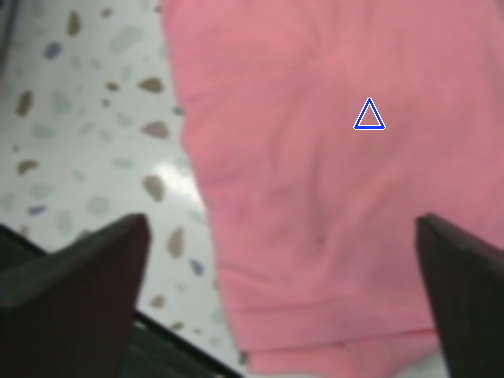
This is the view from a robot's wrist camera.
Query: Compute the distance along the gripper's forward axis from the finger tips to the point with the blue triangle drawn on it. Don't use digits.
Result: one hundred seven millimetres
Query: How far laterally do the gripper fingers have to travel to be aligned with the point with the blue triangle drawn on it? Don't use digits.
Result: right forty-nine millimetres
